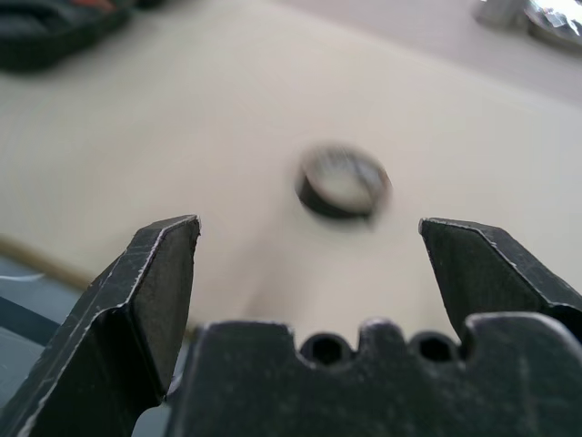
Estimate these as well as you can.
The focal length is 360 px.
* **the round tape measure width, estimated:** 5.1 cm
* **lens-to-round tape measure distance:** 21.0 cm
